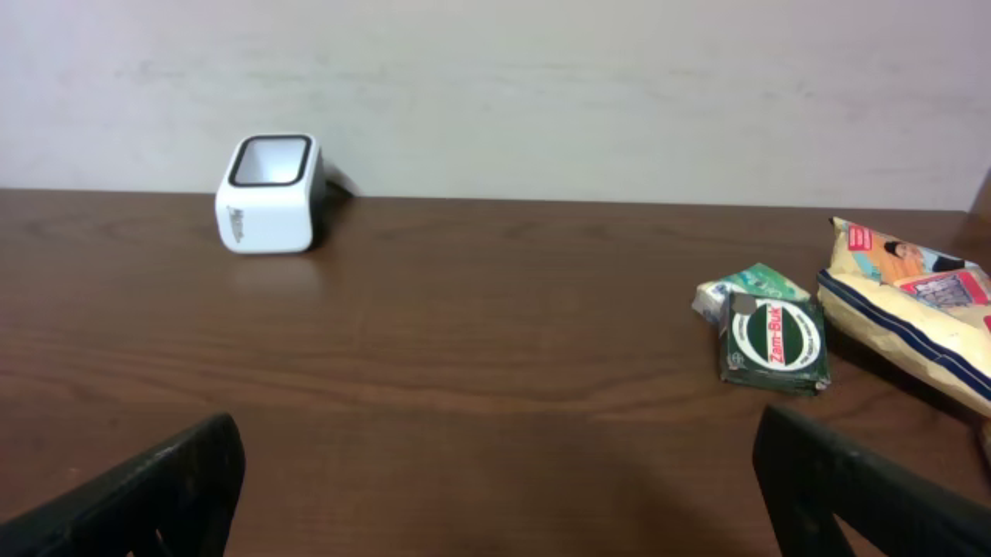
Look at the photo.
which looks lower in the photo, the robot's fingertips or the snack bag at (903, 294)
The robot's fingertips are lower in the photo.
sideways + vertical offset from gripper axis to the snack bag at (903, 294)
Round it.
The gripper should go 10 inches right and 3 inches down.
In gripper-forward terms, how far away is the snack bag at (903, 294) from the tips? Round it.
Around 8 inches forward.
